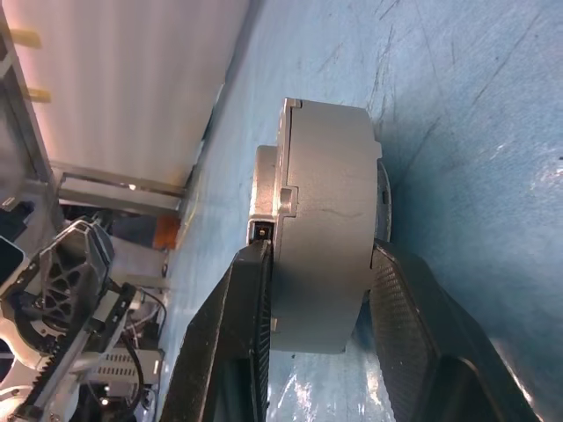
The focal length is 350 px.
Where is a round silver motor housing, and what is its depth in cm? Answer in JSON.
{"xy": [318, 189], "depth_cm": 9.2}
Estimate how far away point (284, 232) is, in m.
0.090
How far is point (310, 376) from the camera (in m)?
0.152
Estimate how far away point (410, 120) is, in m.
0.127
